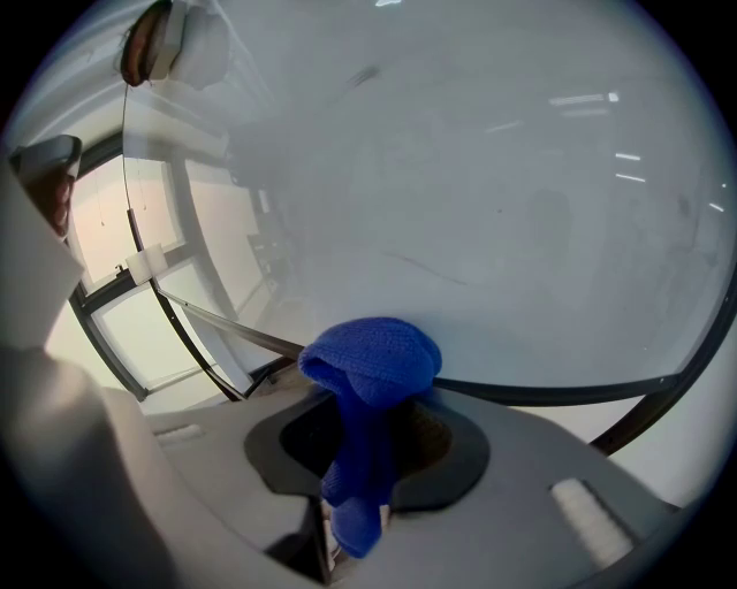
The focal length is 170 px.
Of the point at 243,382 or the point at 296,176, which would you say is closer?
the point at 296,176

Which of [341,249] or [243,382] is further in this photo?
[243,382]

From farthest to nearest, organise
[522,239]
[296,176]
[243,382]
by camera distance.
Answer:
1. [243,382]
2. [296,176]
3. [522,239]

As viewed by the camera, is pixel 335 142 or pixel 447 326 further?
pixel 447 326

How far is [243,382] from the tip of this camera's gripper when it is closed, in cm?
126.2

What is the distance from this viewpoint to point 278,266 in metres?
0.108

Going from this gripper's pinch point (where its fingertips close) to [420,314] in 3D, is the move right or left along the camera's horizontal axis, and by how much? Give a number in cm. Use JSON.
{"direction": "right", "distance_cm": 3.3}

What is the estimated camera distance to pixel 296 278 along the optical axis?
0.347 feet

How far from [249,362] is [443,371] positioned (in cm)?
125.2

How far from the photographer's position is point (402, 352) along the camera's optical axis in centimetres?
8.4

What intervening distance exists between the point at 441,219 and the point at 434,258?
0.054 ft

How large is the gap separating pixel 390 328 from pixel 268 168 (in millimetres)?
114

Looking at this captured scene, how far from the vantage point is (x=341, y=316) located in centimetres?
10.6

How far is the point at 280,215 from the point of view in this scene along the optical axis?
91 millimetres

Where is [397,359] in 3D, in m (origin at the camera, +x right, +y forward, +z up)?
(0.014, 0.082, -0.033)

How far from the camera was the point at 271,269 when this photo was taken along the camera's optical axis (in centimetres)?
11.1

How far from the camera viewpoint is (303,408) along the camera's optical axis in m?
0.064

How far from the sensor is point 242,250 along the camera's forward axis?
0.115m

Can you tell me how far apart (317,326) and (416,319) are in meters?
0.069

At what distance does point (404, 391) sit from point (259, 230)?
0.428ft

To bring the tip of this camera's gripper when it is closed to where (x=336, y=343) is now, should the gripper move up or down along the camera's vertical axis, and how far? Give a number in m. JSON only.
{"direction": "up", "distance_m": 0.026}

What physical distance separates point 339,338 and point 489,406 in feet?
0.271

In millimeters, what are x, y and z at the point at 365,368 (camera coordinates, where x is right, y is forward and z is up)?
(-2, 81, -37)

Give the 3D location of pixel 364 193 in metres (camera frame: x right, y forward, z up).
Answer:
(-0.002, 0.071, 0.044)

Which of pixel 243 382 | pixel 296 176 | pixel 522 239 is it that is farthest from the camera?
pixel 243 382

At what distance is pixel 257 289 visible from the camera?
127mm

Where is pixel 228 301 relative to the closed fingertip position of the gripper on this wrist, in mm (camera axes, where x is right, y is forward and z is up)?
(-146, 52, 42)
